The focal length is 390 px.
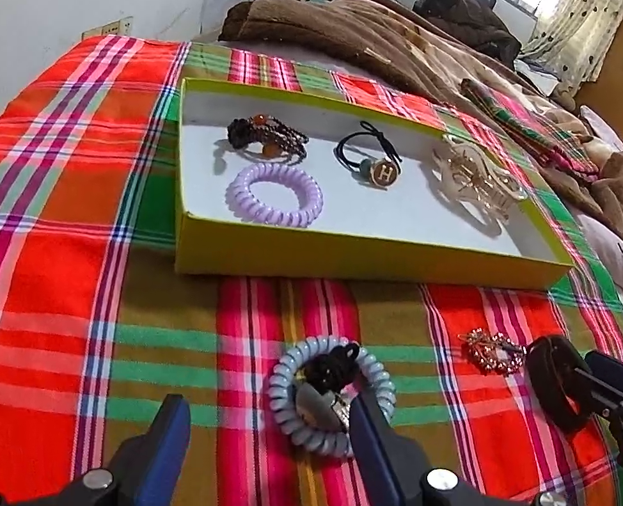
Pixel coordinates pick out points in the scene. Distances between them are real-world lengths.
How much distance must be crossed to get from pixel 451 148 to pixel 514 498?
261mm

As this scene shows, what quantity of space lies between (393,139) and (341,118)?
52 mm

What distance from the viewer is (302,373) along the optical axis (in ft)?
0.507

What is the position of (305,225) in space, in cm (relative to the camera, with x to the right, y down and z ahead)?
(-0.3, -1.5, 21.1)

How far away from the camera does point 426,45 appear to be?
861 mm

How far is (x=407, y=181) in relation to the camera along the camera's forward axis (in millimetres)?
296

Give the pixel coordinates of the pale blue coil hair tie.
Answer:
(282, 394)

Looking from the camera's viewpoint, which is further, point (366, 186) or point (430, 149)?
point (430, 149)

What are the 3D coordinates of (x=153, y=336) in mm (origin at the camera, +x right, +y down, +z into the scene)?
(-63, 33, 146)

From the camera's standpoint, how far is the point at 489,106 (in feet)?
2.466

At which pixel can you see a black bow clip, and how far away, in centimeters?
(334,363), 14.8 centimeters

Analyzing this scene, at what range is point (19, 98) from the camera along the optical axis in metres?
0.229

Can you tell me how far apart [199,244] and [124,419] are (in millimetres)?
75

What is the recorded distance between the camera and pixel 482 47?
1955mm

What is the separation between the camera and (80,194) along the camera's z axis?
0.595 ft

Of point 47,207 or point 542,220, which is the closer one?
point 47,207

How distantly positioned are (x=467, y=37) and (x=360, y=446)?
243.4 centimetres

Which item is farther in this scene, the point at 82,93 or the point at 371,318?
the point at 82,93

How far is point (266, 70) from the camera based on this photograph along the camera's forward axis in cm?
36.0
